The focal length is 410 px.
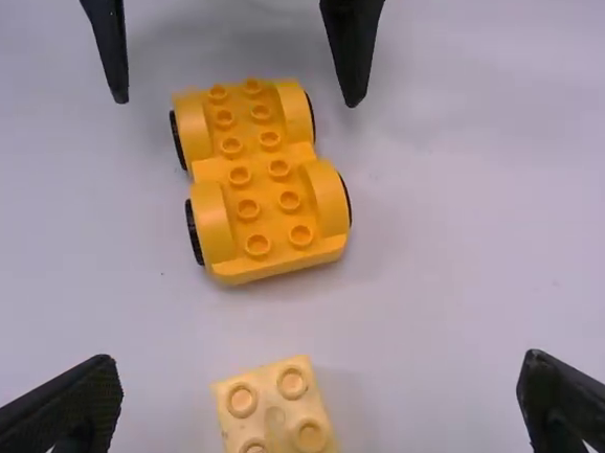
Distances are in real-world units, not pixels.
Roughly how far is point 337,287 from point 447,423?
0.204 ft

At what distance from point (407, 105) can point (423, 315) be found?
117 mm

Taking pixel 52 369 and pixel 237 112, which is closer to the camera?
pixel 52 369

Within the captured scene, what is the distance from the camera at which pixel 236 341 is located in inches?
6.01

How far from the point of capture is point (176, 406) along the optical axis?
14.1cm

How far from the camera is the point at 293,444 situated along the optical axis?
4.67 inches

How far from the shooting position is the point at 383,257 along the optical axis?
0.567ft

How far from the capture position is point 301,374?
0.422 feet

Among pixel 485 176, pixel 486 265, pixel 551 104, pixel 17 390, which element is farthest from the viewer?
pixel 551 104

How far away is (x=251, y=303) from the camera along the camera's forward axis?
16.0 centimetres

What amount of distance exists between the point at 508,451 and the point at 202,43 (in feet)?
0.81

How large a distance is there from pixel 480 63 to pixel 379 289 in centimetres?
16.4

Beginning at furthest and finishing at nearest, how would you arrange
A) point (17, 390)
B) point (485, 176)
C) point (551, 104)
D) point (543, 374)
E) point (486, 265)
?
1. point (551, 104)
2. point (485, 176)
3. point (486, 265)
4. point (17, 390)
5. point (543, 374)

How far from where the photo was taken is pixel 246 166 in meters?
0.16

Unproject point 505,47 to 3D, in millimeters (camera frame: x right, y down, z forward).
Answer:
(127, -112, 251)

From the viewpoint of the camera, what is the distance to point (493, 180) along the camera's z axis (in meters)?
0.20

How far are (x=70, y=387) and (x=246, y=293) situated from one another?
0.283 feet

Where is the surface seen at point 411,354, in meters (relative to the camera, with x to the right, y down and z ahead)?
(0.041, 0.048, 0.153)

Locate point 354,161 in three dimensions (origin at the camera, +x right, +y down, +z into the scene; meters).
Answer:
(0.025, -0.031, 0.198)

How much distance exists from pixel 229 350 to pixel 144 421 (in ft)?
0.12

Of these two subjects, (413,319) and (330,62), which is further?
(330,62)

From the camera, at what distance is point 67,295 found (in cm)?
15.9
